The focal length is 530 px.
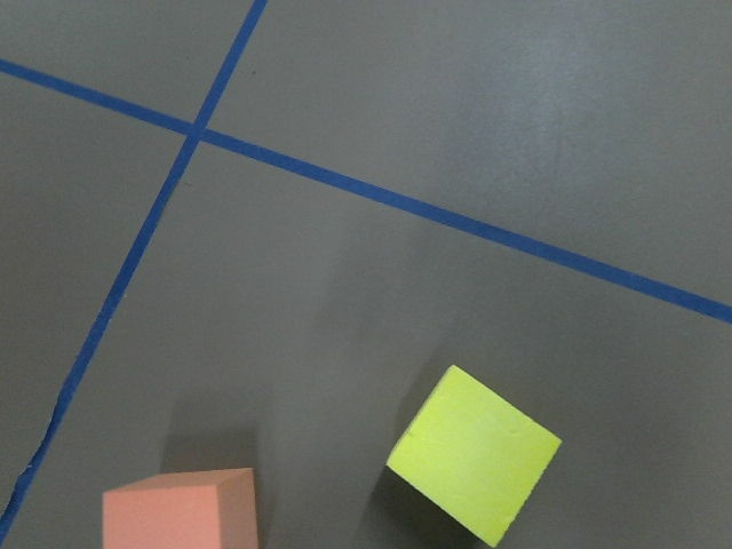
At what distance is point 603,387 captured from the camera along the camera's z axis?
0.307m

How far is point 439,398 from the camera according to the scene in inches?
10.10

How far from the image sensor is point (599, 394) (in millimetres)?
306

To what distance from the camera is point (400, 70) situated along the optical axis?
1.180 feet

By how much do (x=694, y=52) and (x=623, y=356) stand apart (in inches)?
8.10

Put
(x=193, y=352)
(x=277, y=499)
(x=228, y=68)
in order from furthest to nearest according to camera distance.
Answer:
(x=228, y=68) > (x=193, y=352) > (x=277, y=499)

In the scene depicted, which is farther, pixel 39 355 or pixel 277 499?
pixel 39 355

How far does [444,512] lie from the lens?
301 millimetres

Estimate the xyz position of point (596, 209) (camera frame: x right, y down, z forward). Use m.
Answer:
(0.143, -0.039, 0.327)

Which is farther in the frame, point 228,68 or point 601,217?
point 228,68

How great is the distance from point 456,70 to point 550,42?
65 millimetres

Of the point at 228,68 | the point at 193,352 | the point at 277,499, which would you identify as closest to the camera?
the point at 277,499

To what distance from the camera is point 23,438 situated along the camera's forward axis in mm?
334

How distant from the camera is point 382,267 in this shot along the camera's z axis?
33.4cm

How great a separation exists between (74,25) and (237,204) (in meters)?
0.198

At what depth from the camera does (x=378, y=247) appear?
1.104 feet

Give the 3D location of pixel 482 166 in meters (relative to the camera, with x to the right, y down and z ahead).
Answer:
(0.075, -0.068, 0.340)

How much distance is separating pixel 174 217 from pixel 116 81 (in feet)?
0.383

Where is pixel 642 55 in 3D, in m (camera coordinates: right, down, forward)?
(0.181, -0.142, 0.345)

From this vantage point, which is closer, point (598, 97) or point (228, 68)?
point (598, 97)

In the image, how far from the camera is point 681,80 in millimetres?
339

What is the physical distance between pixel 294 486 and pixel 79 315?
180 mm

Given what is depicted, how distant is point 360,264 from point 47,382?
0.710ft
